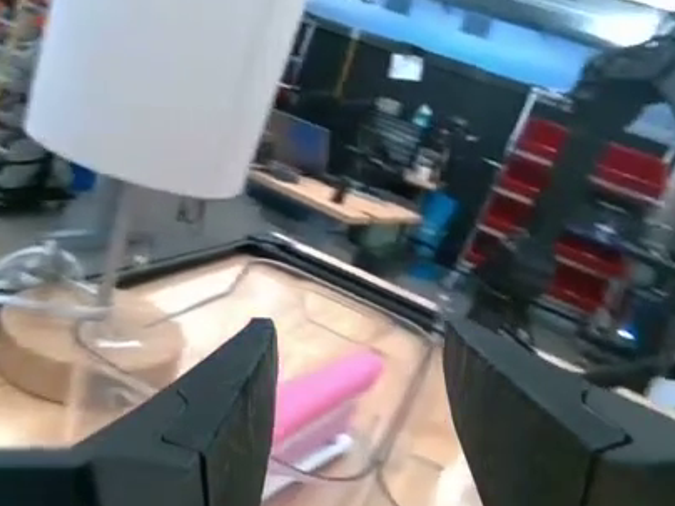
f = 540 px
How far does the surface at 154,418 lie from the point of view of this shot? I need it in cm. About 6.4 centimetres from the camera.
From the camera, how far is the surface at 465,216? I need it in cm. 425.2 centimetres.
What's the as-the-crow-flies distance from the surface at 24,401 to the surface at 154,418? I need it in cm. About 35.9 centimetres apart.
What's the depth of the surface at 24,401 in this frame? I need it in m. 0.357 metres.
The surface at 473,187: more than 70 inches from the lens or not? Yes.
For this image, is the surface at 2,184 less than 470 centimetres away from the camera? Yes.
